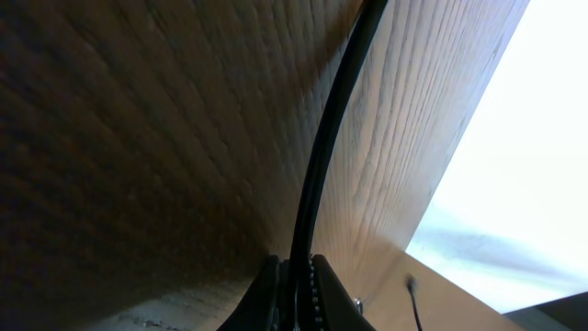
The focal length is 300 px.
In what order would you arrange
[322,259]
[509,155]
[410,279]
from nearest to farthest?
[322,259] → [509,155] → [410,279]

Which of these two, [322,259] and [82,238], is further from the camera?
[322,259]

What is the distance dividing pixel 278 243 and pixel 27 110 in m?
0.08

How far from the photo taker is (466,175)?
0.61 meters

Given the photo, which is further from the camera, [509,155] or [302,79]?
[509,155]

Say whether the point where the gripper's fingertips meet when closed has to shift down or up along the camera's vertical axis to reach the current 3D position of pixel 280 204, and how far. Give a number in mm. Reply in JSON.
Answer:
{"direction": "up", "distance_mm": 23}

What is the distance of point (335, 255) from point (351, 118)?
0.341 feet

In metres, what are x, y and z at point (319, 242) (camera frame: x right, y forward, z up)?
(0.010, 0.131, -0.034)

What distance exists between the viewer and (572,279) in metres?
0.66

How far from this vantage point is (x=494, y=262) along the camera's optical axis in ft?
2.66

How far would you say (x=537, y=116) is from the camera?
418 mm

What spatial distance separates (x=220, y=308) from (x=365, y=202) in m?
0.10

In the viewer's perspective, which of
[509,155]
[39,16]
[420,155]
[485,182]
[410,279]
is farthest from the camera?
[410,279]

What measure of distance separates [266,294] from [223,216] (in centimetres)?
2.0

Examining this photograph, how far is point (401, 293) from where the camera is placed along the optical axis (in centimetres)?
111.1

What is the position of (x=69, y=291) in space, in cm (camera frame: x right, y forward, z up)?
(-3.2, 4.2, -1.8)

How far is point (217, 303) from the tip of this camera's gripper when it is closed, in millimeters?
25

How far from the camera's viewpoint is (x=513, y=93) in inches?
16.30

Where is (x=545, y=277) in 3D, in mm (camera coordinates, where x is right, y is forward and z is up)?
(606, 719, -271)

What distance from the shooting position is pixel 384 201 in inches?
8.45

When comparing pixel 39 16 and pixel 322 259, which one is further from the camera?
pixel 322 259

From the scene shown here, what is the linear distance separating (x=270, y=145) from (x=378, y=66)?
0.04 metres

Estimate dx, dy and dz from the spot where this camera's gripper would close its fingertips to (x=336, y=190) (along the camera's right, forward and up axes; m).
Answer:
(0.017, 0.020, 0.024)

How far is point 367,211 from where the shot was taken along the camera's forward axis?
0.19m

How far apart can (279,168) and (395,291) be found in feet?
3.96

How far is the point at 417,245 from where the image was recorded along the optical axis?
3.459ft

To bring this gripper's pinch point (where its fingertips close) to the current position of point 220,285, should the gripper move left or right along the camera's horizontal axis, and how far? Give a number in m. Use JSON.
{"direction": "left", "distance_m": 0.019}
